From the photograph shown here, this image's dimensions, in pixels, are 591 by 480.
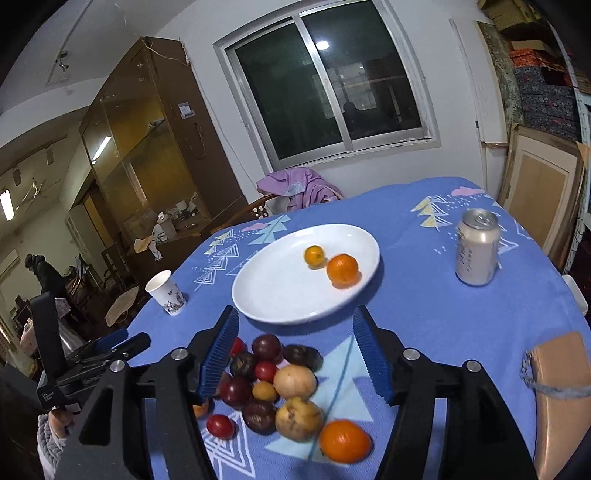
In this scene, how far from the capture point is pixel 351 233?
42.1 centimetres

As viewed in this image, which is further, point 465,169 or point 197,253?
point 465,169

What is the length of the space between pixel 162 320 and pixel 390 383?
517 millimetres

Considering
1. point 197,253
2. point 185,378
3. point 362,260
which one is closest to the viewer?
point 185,378

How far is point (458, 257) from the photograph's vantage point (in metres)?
0.254

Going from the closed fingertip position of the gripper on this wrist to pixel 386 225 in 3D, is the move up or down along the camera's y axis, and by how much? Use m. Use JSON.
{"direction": "up", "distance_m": 0.092}

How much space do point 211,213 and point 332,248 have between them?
106.8 cm

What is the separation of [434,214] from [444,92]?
1103mm

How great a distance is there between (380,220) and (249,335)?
35.2 centimetres

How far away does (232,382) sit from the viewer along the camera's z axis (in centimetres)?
22.1

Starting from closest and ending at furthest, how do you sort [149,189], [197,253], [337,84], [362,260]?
[362,260] < [197,253] < [337,84] < [149,189]

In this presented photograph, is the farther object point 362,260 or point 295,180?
point 295,180

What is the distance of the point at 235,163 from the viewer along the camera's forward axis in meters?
1.494

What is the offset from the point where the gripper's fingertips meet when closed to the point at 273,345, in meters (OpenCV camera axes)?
(-0.030, 0.077, 0.131)

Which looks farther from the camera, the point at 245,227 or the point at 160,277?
the point at 245,227

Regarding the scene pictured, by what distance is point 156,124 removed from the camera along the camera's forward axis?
3.380 feet

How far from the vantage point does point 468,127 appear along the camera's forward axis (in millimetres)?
912

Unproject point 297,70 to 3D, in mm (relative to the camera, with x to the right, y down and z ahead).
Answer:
(2, -1193, 1146)

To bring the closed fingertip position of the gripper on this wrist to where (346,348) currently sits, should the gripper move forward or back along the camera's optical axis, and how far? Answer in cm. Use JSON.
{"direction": "forward", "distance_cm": 12.5}

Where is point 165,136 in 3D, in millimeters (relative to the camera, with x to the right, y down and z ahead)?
(-851, -748, 1150)

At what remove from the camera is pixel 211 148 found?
1322 millimetres

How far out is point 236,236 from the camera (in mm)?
690

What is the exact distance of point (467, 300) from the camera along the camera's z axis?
23.2cm

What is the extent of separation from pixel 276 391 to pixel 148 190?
6.688 ft

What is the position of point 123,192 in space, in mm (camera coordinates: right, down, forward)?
(-1438, -491, 1434)

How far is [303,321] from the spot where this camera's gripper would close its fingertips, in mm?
167

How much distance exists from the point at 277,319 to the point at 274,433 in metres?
0.145
